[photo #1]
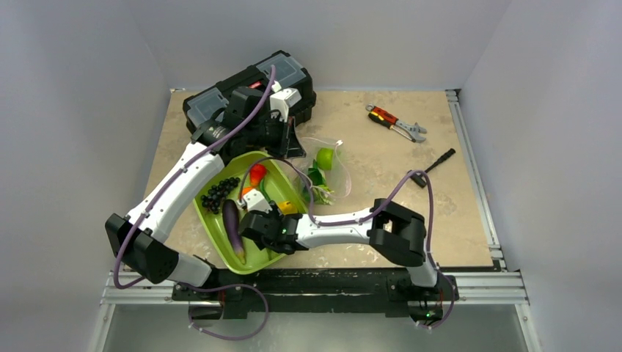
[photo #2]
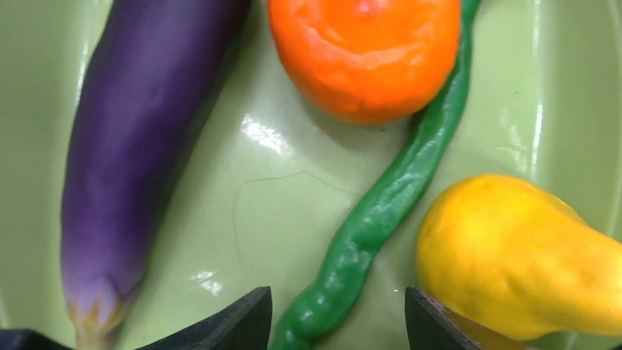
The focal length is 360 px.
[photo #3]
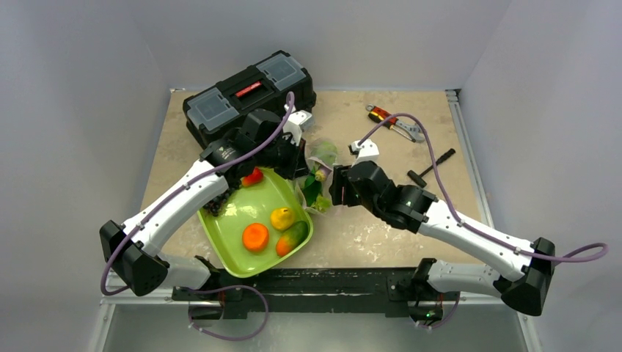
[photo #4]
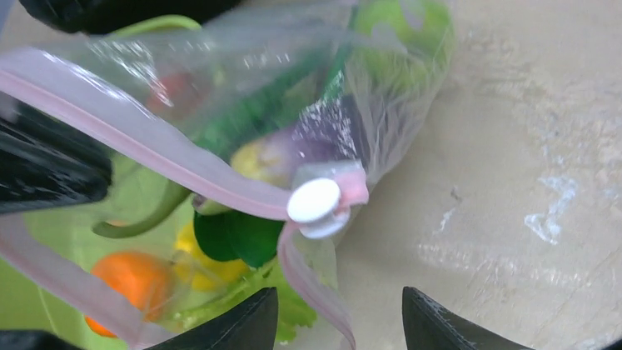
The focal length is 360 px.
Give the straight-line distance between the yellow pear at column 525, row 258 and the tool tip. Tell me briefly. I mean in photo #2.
Roughly 0.071 metres.
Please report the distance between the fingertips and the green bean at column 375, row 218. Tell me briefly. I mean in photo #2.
The gap is 0.038 metres.
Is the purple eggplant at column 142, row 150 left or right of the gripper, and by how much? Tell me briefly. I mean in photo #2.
Looks like 0.078 metres to the left.
